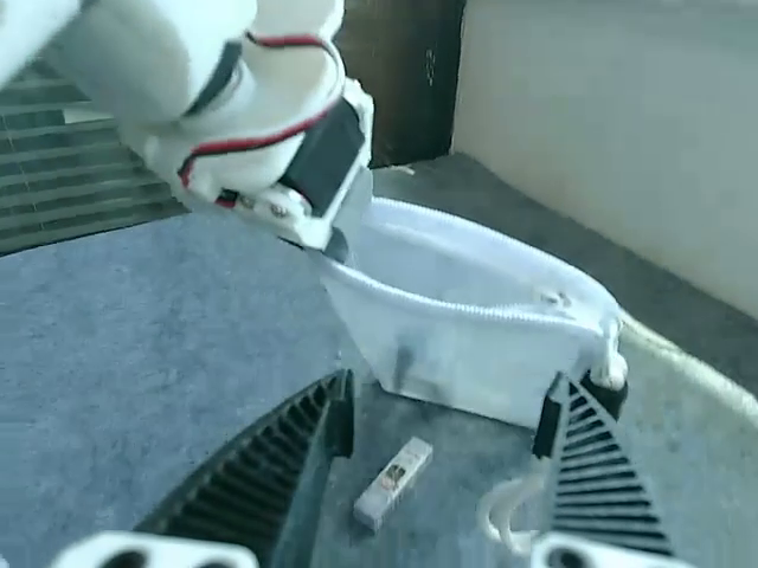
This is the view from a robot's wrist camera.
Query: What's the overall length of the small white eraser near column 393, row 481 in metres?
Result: approximately 0.060 meters
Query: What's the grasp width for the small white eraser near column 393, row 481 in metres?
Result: approximately 0.017 meters
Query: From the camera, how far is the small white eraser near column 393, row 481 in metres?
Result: approximately 0.305 meters
